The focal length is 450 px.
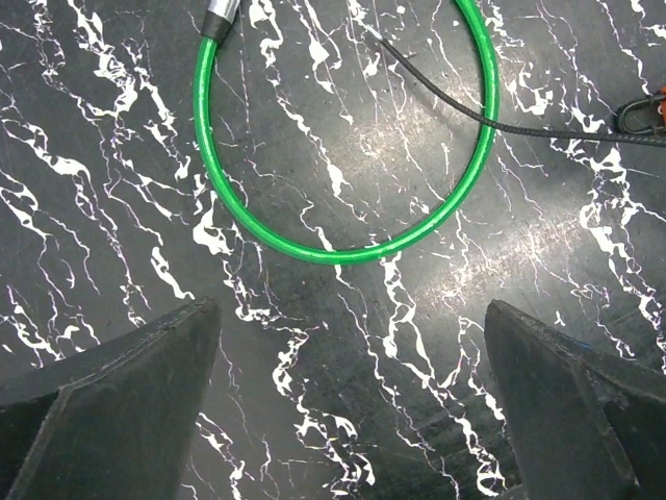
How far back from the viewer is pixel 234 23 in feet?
1.293

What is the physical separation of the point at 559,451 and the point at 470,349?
33.7 centimetres

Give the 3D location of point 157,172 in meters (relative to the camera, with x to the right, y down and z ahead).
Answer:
(-0.156, -0.069, 0.410)

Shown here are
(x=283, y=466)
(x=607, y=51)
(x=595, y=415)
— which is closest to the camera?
(x=595, y=415)

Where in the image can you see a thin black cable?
(548, 133)

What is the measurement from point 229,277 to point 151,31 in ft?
0.735

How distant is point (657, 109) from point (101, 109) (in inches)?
19.41

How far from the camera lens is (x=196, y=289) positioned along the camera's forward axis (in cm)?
42.0

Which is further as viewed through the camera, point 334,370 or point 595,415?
point 334,370

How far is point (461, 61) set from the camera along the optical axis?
0.388 m

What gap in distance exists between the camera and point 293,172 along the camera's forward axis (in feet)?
1.327

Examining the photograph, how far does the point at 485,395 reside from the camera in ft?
1.375

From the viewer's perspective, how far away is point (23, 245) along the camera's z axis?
0.423 m

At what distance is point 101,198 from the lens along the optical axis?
415 mm

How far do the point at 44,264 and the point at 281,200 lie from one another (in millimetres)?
227

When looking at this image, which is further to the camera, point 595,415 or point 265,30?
point 265,30

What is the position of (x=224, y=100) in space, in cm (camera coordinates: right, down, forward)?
(-9.5, -13.1, 40.1)

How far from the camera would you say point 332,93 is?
0.396 metres
